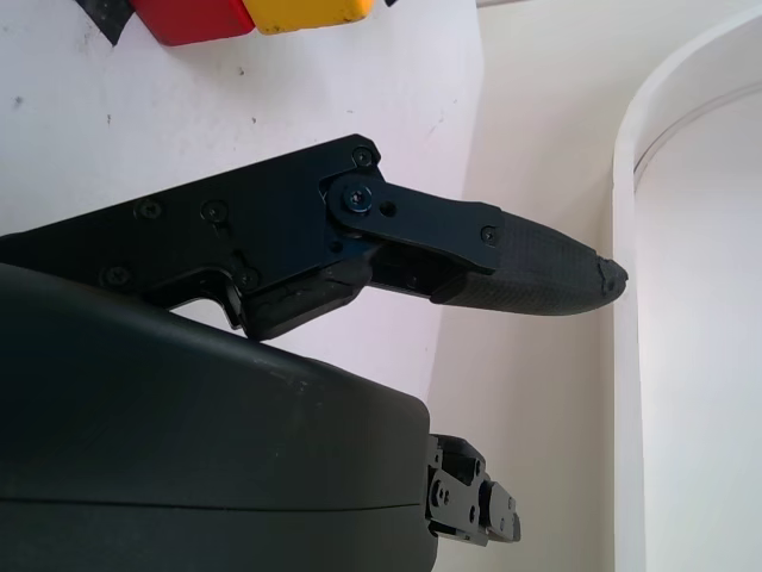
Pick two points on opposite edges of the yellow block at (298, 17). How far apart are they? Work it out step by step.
Physical size ≈ 4.4 cm
Edges: (251, 17), (364, 17)
Size in the image = 364 − 251 = 113 px
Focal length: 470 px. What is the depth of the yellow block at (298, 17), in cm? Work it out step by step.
Distance from the camera = focal length × physical size ÷ size in the image = 470 × 4.4 ÷ 113 = 18.3 cm
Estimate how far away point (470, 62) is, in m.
0.809
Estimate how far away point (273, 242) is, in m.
0.083
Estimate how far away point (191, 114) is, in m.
0.218
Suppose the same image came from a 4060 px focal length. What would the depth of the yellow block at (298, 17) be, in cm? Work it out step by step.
Distance from the camera = focal length × physical size ÷ size in the image = 4060 × 4.4 ÷ 113 = 158.1 cm
